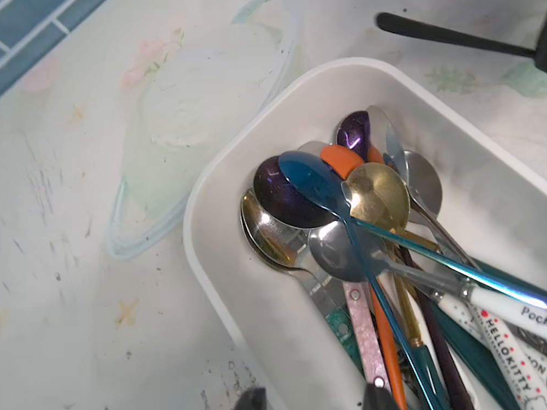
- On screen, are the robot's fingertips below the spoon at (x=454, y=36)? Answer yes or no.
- yes
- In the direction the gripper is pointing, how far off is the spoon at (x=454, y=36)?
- 0.246 m
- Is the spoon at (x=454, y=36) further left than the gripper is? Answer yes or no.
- no
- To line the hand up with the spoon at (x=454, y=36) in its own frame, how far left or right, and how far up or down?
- right: 0.111 m, up: 0.054 m
